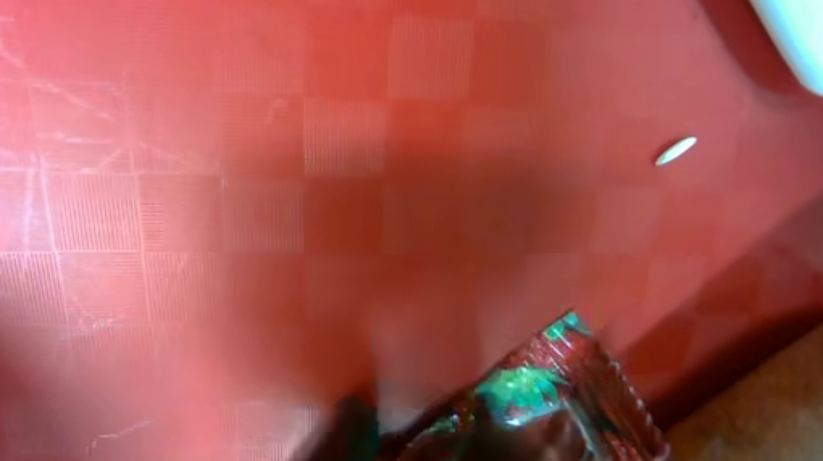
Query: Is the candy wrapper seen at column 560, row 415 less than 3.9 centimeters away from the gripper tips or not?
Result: yes
